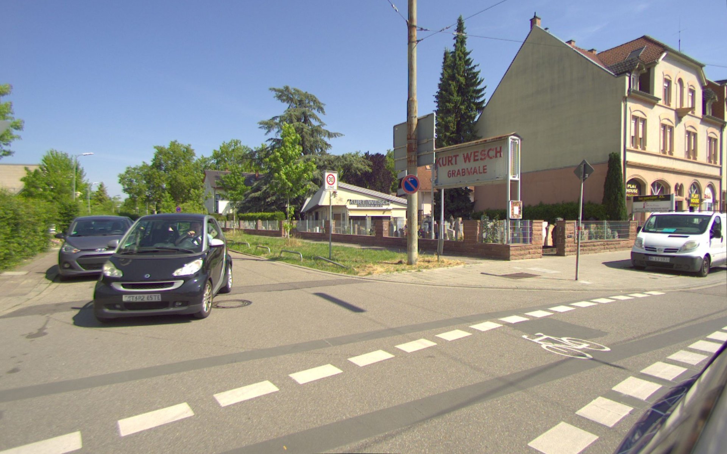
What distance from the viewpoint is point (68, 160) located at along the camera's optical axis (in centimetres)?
6127

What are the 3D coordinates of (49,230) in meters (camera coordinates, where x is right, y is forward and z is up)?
(-12.96, 15.74, -0.30)

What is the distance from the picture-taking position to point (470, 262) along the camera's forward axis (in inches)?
487

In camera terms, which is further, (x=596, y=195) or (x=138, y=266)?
(x=596, y=195)

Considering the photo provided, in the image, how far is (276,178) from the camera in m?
18.6

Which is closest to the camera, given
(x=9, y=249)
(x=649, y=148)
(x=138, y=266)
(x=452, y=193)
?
(x=138, y=266)

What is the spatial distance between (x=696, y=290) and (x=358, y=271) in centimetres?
781

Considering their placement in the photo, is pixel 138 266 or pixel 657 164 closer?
pixel 138 266

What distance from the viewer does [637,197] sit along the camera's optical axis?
23.4m

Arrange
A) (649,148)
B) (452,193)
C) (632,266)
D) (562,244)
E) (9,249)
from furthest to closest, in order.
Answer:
1. (452,193)
2. (649,148)
3. (562,244)
4. (632,266)
5. (9,249)

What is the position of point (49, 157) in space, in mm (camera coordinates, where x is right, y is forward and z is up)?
(-48863, 59491, 9891)

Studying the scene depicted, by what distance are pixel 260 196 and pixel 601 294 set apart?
56.5 m

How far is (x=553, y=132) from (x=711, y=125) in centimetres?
1385

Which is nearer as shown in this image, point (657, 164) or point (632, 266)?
point (632, 266)

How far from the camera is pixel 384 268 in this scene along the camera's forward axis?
10.8 metres

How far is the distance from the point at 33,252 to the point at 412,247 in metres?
14.9

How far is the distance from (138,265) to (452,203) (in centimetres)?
3065

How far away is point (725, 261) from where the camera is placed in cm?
1191

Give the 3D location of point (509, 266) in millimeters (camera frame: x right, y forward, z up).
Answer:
(4705, 11733, -1312)

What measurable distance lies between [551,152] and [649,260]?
1787 centimetres

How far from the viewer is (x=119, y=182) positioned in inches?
3036

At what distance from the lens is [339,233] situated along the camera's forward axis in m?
23.6

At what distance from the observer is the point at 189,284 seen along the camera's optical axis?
17.9ft
